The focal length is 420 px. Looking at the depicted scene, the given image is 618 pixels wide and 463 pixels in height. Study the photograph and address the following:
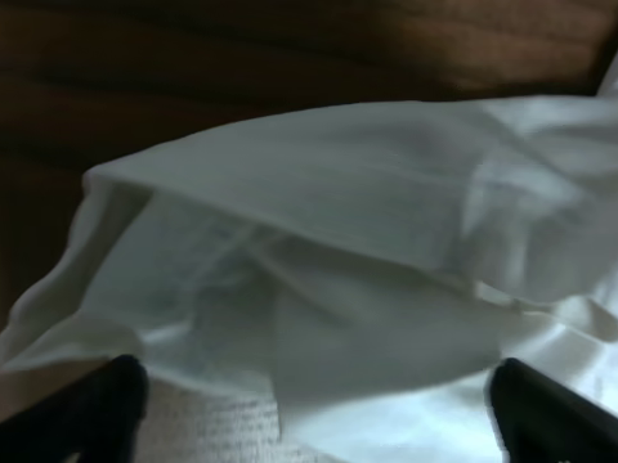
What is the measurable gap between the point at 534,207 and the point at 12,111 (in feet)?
0.418

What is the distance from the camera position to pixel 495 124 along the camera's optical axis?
0.355ft

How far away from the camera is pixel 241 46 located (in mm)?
102

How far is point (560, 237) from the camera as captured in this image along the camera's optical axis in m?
0.107

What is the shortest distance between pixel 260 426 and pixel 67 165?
0.267 feet

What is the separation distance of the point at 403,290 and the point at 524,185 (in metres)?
0.042

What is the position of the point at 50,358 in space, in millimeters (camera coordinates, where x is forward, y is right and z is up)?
(100, -62, -30)

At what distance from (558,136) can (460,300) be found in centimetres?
5.2

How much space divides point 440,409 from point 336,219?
0.056m

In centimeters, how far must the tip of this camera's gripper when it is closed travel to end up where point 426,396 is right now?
2.9

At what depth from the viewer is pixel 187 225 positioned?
0.095 metres

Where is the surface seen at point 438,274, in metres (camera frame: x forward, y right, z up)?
(0.106, 0.033, -0.011)

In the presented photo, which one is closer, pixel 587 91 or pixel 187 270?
pixel 187 270

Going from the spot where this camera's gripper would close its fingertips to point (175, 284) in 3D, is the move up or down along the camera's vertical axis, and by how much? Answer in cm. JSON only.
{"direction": "up", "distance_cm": 2.2}

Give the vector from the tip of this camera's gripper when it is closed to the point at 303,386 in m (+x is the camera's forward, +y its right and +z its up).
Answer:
(0.005, -0.003, -0.003)

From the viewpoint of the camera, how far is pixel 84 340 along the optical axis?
9.6 cm

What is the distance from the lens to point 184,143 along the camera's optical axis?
100 mm

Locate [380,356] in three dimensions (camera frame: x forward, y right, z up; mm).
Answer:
(99, 17, -30)

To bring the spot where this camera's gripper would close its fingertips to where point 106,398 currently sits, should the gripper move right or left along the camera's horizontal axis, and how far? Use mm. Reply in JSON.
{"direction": "left", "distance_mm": 40}

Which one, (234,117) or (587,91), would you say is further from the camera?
(587,91)

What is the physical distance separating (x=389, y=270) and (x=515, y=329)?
0.037 meters

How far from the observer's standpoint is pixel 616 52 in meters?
0.125

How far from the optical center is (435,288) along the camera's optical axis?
0.106 metres

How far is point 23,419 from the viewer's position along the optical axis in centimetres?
6.4
